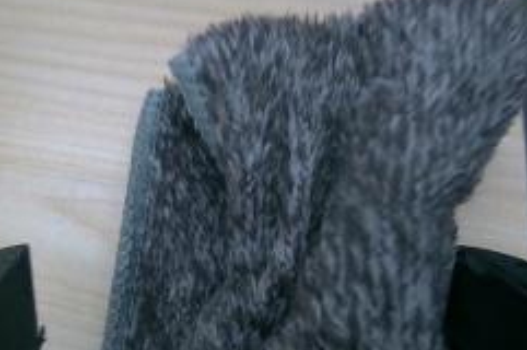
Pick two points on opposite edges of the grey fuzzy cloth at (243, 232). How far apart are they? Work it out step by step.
Physical size: about 7.5 cm
Opposite edges: (123, 217), (452, 259)
Size in pixels = sqrt((452 - 123)^2 + (259 - 217)^2) = 332 px
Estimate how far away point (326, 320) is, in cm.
7.7
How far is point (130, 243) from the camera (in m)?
0.120
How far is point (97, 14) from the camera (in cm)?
17.6
